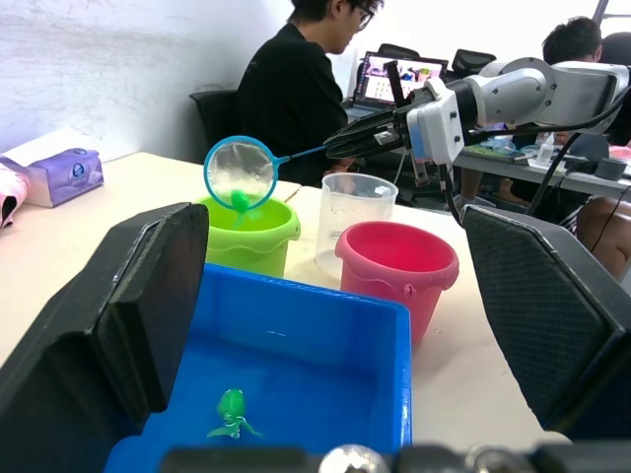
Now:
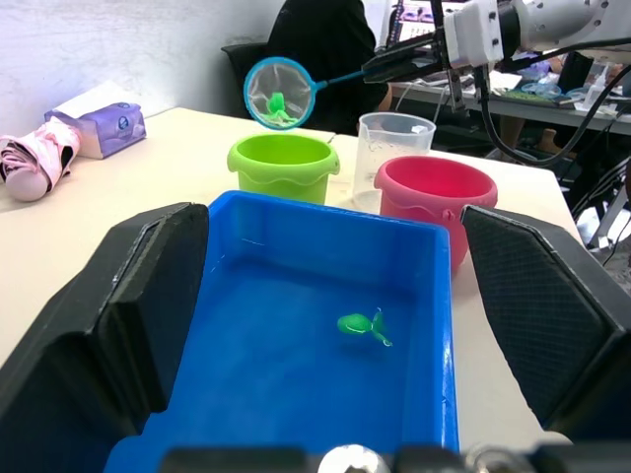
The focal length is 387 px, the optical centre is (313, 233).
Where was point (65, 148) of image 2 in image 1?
[8, 198]
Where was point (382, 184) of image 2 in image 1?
[343, 254]
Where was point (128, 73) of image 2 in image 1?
[89, 117]
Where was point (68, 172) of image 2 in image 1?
[10, 223]
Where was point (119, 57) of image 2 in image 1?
[80, 102]
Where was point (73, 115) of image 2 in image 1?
[22, 163]
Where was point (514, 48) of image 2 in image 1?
[471, 125]
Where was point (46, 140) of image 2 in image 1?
out of view
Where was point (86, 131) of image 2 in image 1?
[35, 178]
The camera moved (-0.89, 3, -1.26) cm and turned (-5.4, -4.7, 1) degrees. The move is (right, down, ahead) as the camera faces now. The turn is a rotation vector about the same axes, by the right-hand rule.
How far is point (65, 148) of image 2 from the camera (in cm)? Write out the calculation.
Match in image 1: (8, 198)
Lens distortion: small
Without the rotation = (8, 198) rotated by (5.4, 4.7, -1) degrees = (52, 169)
Shift in y = 169 − 148 = 21 px
Pixels from centre = 169 − 233 = -64 px
Depth = (focal length × move down − pixels from centre × move ahead) / shift = (387 × 3 − (-64) × (-1.26)) / 21 = (1161 − 80.64) / 21 = 1080.36 / 21 = 51.4 cm
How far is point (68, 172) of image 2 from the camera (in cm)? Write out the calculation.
Match in image 1: (10, 223)
Lens distortion: small
Without the rotation = (10, 223) rotated by (5.4, 4.7, -1) degrees = (56, 193)
Shift in y = 193 − 172 = 21 px
Pixels from centre = 193 − 233 = -40 px
Depth = (focal length × move down − pixels from centre × move ahead) / shift = (387 × 3 − (-40) × (-1.26)) / 21 = (1161 − 50.4) / 21 = 1110.6 / 21 = 52.9 cm
